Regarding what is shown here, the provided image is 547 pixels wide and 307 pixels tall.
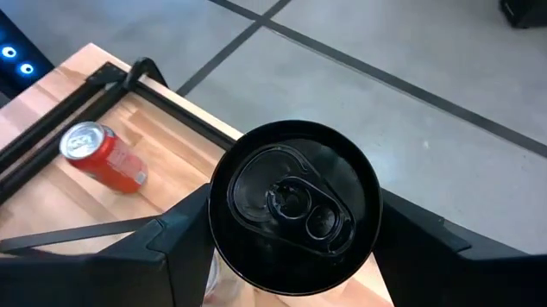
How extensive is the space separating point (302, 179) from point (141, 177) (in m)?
0.41

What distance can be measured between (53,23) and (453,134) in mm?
2651

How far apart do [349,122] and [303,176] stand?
1391 mm

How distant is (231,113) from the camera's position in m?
1.49

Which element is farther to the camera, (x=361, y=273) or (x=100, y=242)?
(x=100, y=242)

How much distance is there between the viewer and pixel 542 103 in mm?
1419

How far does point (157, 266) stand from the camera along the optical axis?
0.185 feet

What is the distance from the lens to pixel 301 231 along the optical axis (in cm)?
8.6

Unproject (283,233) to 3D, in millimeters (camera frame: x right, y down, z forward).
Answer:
(3, 25, 87)

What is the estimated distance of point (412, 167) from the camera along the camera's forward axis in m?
1.28

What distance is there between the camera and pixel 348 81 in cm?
154.3

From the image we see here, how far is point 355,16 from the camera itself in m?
1.78

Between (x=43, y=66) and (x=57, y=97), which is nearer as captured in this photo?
(x=57, y=97)

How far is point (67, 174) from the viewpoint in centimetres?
46.5

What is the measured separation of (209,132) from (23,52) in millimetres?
1646

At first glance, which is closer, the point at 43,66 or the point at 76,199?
the point at 76,199

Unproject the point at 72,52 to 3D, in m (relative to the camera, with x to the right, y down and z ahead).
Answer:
(-1.322, -0.665, 1.802)

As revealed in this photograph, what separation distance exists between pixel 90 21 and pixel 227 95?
1264 mm

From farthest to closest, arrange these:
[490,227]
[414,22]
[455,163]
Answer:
[414,22], [455,163], [490,227]

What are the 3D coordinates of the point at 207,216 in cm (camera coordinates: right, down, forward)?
(-2.0, 1.9, 8.6)

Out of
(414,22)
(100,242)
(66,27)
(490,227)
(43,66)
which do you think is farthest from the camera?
(66,27)

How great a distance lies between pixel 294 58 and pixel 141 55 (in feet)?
3.17

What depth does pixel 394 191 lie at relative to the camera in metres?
1.24
